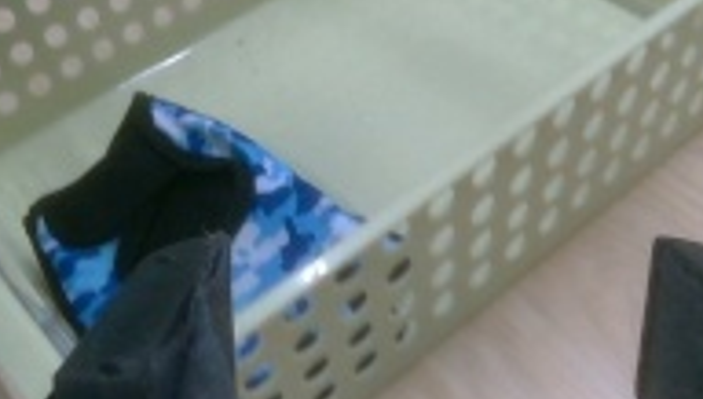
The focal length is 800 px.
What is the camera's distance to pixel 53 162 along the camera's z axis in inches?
12.93

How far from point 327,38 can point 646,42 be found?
17.3 cm

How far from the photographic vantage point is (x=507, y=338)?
245mm

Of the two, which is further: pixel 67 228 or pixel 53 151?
pixel 53 151

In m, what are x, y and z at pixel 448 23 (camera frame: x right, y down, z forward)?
(0.042, -0.076, 0.349)

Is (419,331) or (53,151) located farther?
(53,151)

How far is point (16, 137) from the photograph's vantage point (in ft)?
1.10

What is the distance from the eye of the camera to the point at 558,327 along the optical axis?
245mm

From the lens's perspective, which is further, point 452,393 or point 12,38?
point 12,38

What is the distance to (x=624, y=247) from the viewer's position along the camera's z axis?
26.1 centimetres

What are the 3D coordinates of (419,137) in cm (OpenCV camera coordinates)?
(2.6, -2.4, 30.8)

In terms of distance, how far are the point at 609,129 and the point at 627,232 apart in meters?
0.05

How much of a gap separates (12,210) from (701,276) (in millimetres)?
284

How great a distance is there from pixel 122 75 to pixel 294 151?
0.10 meters

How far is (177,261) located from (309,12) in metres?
0.29

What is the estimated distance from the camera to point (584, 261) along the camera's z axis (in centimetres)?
26.0

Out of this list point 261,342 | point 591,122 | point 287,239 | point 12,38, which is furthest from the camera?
point 12,38

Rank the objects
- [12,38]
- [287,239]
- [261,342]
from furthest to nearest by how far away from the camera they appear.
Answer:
[12,38] > [287,239] > [261,342]

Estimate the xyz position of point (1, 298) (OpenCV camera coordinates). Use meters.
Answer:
(-0.079, 0.022, 0.179)

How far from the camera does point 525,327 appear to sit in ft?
0.81

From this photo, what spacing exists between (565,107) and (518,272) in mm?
63

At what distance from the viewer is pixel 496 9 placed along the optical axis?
350 millimetres

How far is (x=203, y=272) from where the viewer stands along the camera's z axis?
0.302 ft
